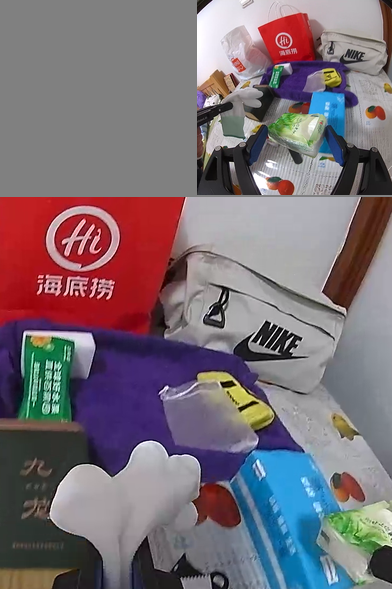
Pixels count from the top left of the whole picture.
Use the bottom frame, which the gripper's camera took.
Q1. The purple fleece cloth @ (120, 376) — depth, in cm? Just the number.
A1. 41.4

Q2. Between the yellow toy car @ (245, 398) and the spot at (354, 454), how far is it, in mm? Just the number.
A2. 245

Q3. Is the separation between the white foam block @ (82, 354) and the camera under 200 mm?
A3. Nope

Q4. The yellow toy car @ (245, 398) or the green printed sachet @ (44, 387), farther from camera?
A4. yellow toy car

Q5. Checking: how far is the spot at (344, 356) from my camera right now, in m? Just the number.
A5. 0.770

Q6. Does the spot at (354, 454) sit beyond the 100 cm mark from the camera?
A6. Nope

